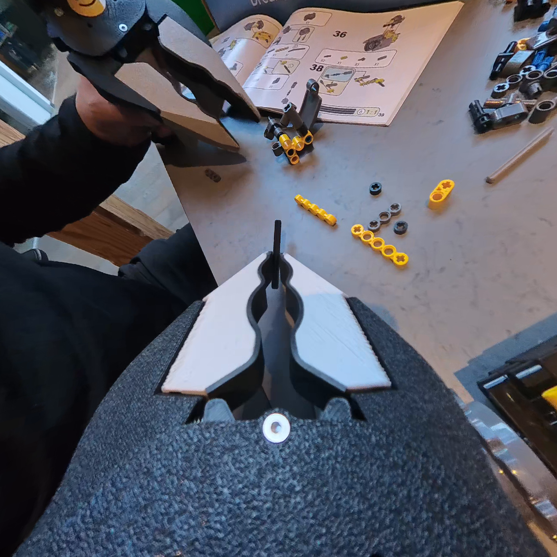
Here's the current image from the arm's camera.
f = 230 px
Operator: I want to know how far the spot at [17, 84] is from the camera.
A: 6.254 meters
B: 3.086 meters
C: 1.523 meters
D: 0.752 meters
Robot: B
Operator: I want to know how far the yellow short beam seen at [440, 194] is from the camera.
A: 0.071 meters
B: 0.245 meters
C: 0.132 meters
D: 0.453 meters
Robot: C
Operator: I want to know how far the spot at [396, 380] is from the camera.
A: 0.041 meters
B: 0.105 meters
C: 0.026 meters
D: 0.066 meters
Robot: D
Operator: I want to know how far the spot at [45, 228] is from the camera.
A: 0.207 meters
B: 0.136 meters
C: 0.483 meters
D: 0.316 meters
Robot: D
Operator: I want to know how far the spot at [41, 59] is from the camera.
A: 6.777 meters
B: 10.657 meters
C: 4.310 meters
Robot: C
